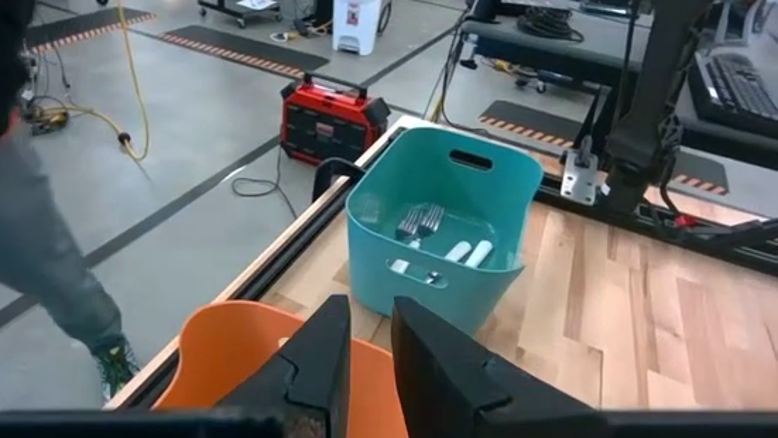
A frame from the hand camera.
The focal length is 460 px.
Left or right of the claw is the orange bin at <233, 331>? left
Guess how far the orange bin at <233, 331> is from the lens. 36.1 cm
Point the gripper at the orange bin at <233, 331>: going by the camera picture, up or down? down
